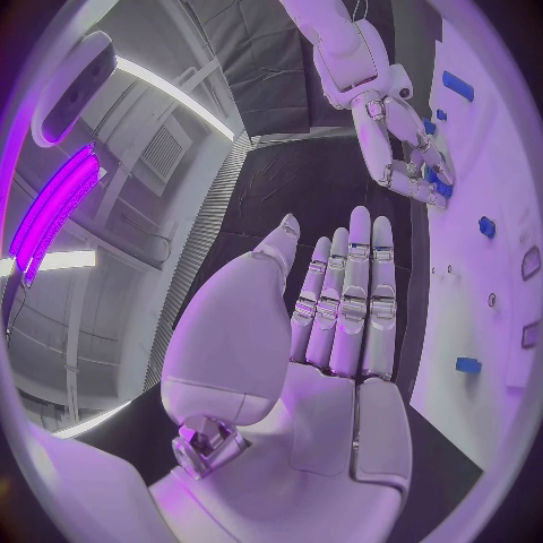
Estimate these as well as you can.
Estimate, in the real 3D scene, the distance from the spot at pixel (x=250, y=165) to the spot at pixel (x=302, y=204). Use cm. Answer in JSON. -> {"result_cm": 68.1}
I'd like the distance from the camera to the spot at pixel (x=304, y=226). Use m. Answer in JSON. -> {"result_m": 0.848}
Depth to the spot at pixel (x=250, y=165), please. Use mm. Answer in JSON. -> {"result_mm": 1242}
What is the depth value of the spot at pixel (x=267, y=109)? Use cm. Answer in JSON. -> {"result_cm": 98.1}
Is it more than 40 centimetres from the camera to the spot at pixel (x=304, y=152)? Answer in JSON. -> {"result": true}
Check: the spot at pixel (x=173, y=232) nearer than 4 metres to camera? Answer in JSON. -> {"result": true}
